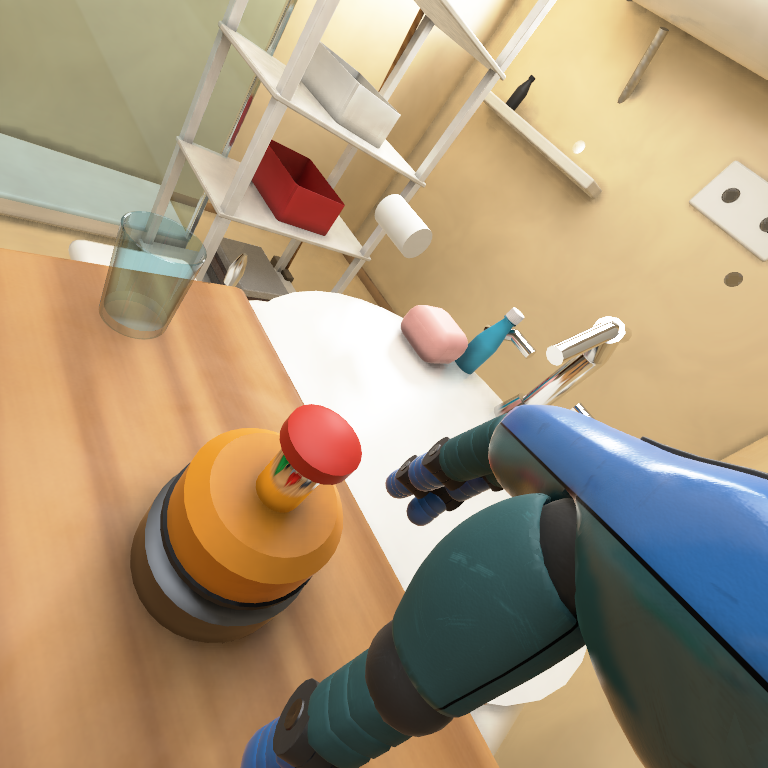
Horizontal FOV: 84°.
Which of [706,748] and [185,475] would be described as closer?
[706,748]

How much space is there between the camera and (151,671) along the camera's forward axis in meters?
0.203

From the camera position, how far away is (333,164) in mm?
2419

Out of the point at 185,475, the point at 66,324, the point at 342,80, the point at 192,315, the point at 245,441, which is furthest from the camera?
the point at 342,80

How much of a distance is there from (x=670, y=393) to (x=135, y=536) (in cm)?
209.5

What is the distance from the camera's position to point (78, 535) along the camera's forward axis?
0.723 ft

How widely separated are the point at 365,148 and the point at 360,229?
155.8 centimetres

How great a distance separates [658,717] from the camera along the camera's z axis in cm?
5.2

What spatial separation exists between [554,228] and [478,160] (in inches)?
24.53

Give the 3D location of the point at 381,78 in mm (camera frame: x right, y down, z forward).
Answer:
(-13, -1566, 2159)

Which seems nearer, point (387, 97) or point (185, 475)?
point (185, 475)

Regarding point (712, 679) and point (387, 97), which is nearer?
point (712, 679)

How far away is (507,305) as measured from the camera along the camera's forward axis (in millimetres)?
2266

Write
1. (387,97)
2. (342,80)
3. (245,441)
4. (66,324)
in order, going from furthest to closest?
(387,97), (342,80), (66,324), (245,441)

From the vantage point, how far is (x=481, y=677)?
7.8cm

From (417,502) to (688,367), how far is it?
2020 mm

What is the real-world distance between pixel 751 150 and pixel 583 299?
786mm

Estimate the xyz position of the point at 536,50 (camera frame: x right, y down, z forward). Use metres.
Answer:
(0.772, -1.689, 2.134)

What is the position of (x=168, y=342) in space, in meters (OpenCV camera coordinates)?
(-0.175, -0.034, 0.343)

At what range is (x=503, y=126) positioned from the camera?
7.394 feet

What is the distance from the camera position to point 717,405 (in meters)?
1.716

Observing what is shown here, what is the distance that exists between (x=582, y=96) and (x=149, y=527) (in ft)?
8.303

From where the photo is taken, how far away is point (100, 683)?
0.621 ft
